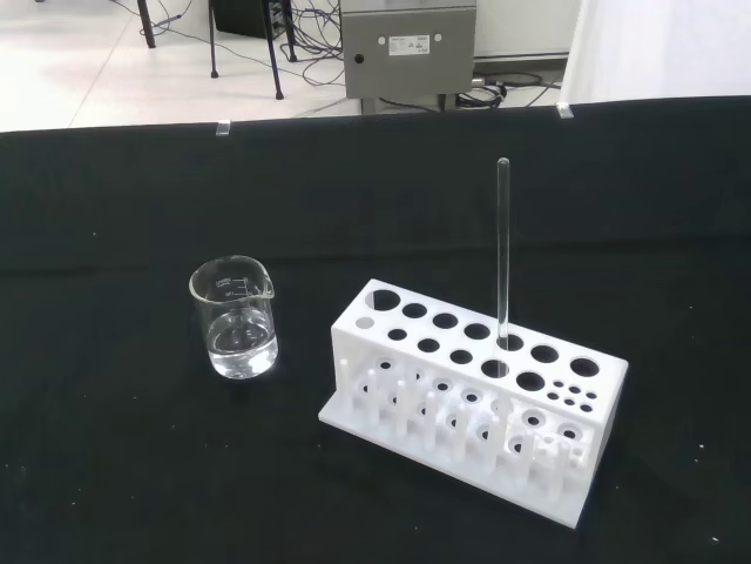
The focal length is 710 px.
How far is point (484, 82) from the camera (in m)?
2.782
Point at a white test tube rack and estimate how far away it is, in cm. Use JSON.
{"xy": [475, 394], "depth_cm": 55.2}
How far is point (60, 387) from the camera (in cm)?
66.9
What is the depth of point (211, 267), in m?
0.655
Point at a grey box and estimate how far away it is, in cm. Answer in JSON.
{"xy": [408, 48], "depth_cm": 245.0}
